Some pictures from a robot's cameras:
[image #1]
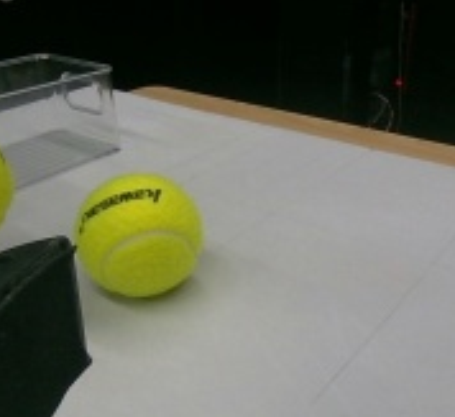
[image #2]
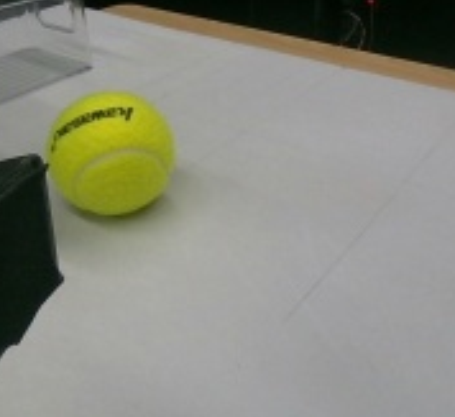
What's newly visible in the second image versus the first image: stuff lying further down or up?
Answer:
down
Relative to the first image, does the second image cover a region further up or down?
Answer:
down
